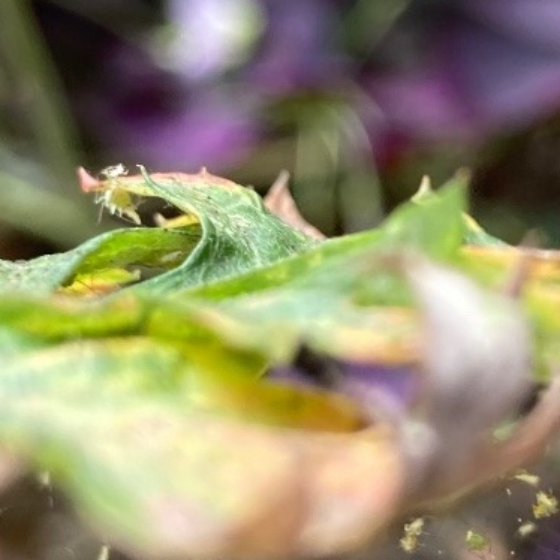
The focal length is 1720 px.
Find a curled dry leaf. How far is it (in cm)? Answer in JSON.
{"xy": [473, 388], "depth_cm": 9.7}
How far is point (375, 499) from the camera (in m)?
0.098
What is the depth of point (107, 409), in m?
0.105
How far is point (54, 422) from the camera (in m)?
0.104
